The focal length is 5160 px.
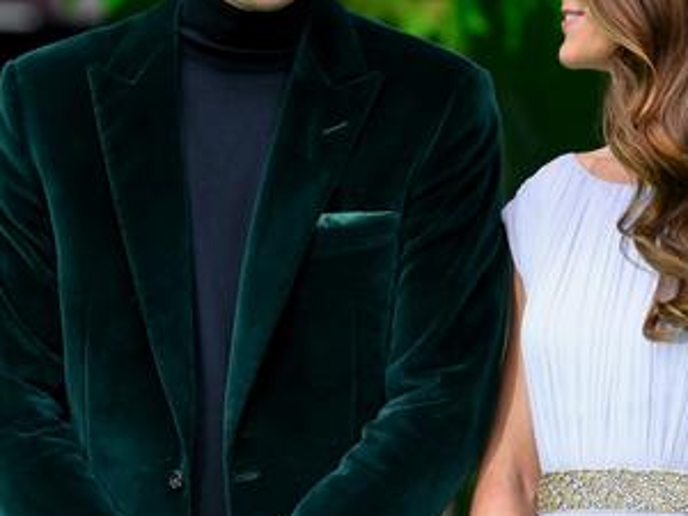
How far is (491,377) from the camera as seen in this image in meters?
5.32

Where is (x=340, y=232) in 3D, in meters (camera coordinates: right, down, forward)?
(0.00, -0.03, 5.23)

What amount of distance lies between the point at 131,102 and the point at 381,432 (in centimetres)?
46

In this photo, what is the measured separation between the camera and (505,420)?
546 cm

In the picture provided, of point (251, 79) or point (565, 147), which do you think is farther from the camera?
point (565, 147)

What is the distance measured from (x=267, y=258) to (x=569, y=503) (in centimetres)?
45

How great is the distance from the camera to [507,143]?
9950mm

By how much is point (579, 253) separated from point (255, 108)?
369 millimetres

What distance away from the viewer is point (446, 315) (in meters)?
5.21

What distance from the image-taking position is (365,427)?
17.0ft

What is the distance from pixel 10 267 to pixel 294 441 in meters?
0.36

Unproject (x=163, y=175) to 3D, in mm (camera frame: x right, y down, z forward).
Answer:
(-183, -84, 5252)

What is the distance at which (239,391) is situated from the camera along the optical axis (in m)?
5.13

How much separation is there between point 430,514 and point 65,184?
20.1 inches

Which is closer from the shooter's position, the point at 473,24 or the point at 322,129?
the point at 322,129

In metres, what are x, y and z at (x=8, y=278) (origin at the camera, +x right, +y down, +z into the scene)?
(-0.34, 0.02, 5.29)

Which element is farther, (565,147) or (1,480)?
(565,147)

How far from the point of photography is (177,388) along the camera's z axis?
5.15 metres

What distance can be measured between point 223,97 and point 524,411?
0.46 meters

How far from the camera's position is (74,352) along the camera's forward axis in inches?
206

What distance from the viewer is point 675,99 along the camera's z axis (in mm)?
5165
